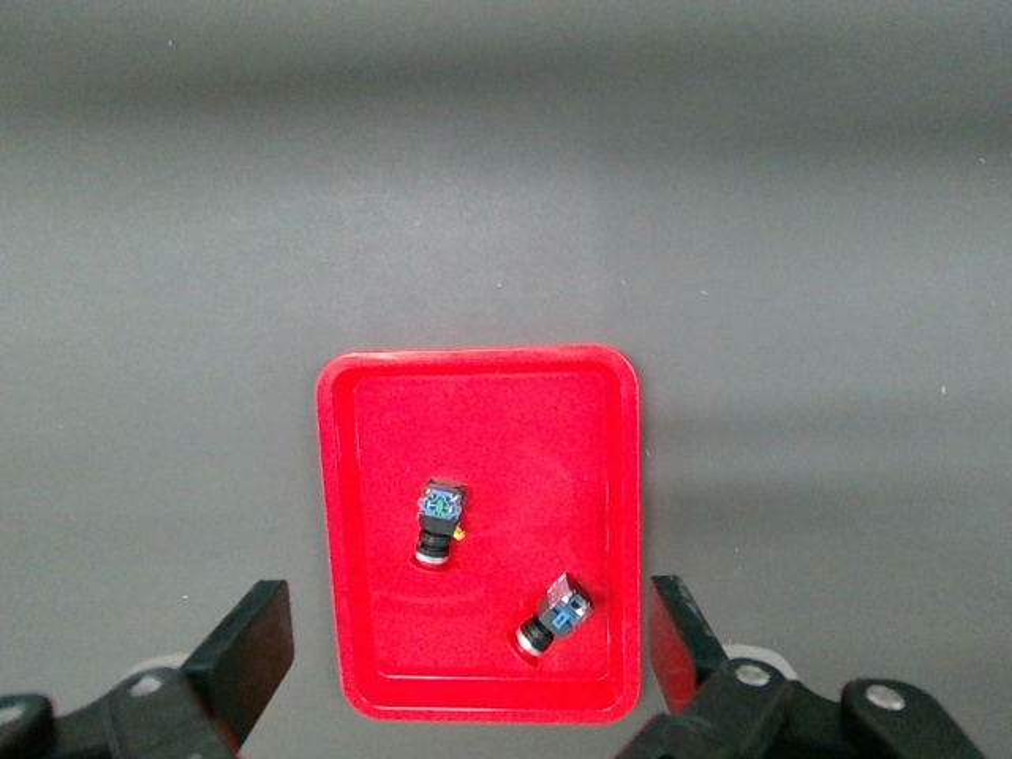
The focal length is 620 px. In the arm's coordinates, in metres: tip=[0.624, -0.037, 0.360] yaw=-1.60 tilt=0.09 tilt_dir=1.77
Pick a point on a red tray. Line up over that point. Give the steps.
Red tray: at (528, 426)
Spot straight below the gripper: (536, 412)
Gap right in the image: about -0.007 m
Gap up in the image: about -0.011 m
Image right, in the arm's axes = (cos(yaw), sin(yaw)) = (cos(-1.60), sin(-1.60)) = (-0.029, -1.000)
Image up, in the arm's axes = (-sin(yaw), cos(yaw)) = (1.000, -0.029)
Move = gap right * image right + gap up * image up = -0.007 * (-0.029, -1.000) + (-0.011) * (1.000, -0.029) = (-0.011, 0.007) m
Target = tip + move = (0.624, -0.037) + (-0.011, 0.007) = (0.613, -0.030) m
Distance to move = sqrt((-0.011)^2 + 0.007^2) = 0.013 m
Already lined up (within 0.02 m)? 0.013 < 0.02, so yes
